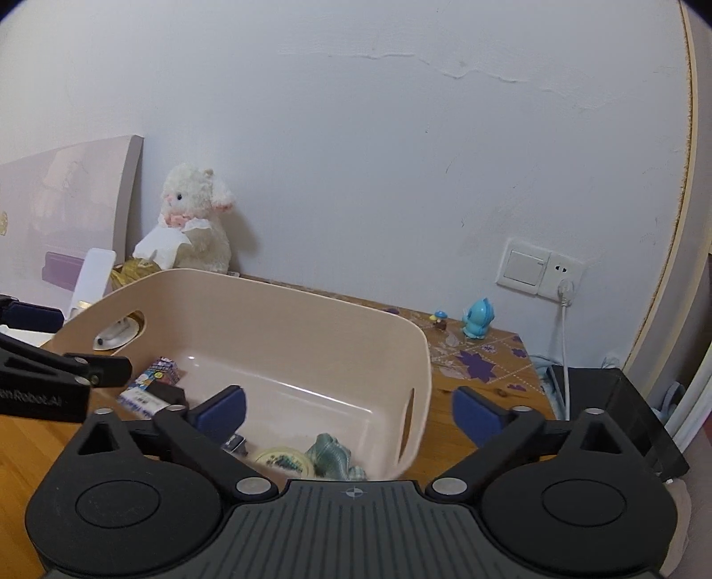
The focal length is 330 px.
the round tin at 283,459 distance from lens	232 millimeters
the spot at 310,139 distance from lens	531 millimeters
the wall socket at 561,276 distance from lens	536 millimeters
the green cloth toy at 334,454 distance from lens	240 millimeters
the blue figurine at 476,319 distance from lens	541 millimeters
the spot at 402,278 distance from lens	607 millimeters
